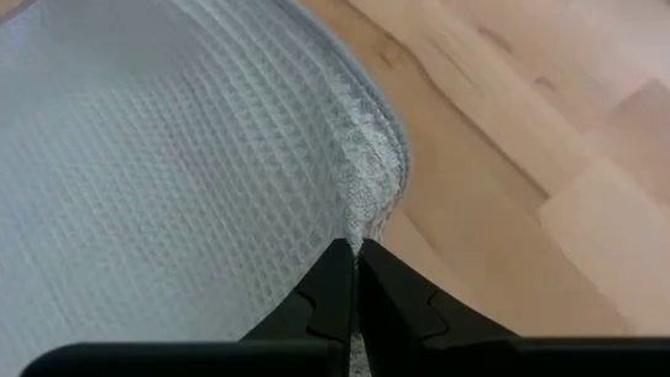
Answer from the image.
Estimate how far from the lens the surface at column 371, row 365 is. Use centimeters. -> Somewhere near 9.0 cm.
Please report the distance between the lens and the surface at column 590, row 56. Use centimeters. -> The surface at column 590, row 56 sits about 19.9 cm away.
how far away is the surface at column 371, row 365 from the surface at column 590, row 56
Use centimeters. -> approx 19.0 cm
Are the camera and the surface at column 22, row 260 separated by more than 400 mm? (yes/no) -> No
